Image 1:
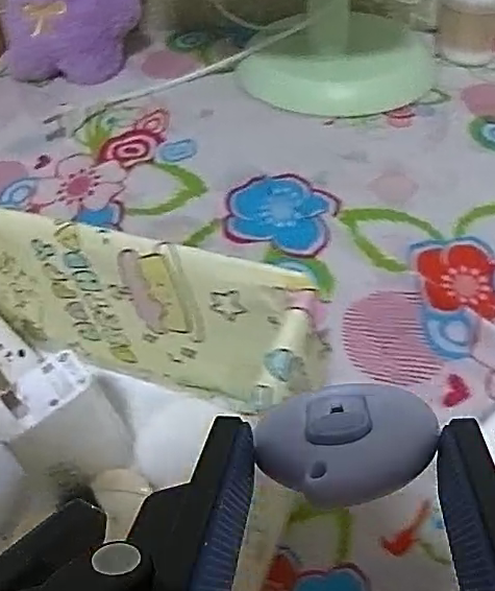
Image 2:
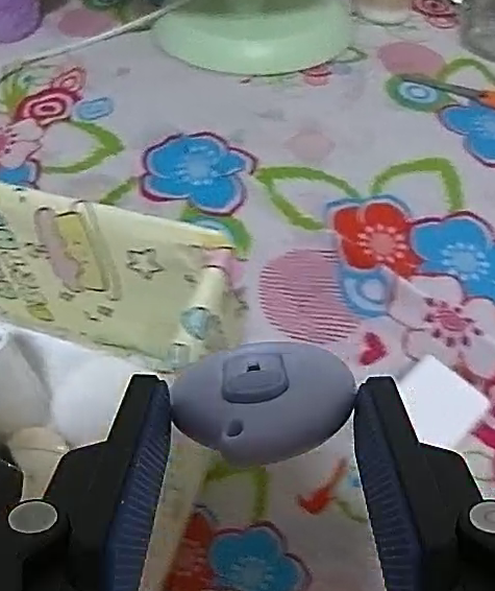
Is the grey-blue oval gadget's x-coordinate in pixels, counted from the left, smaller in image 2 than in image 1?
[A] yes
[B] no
[A] yes
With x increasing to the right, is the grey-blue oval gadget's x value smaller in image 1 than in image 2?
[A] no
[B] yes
[A] no
